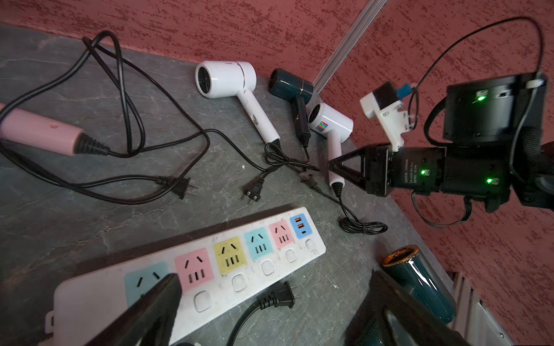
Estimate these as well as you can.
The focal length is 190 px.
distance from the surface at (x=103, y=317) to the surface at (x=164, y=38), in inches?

18.2 inches.

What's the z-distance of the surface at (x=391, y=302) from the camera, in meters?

0.079 meters.

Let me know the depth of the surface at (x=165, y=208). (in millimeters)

255 millimeters.

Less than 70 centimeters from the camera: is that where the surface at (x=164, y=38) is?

Yes.

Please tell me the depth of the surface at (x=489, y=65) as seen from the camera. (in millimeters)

458 millimeters.

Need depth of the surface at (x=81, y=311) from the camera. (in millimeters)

155 millimeters.

